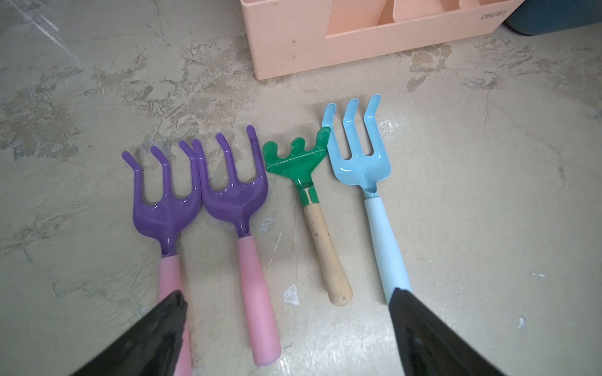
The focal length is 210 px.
The TCP, moving up or down in the tool frame to center on the dark green rake seen at (296, 159), needs to go 0.3 cm up.
With respect to the gripper tips, the lateral displacement of the dark green rake seen at (296, 159) is 0.4 cm right.
The end effector points straight at the lone sky-blue rake seen at (358, 159) after shifting 7.4 cm right and 0.3 cm up.
Ignoring sideways offset, the dark green rake seen at (296, 159) is ahead of the fingertips along the approach axis by 15.9 cm.
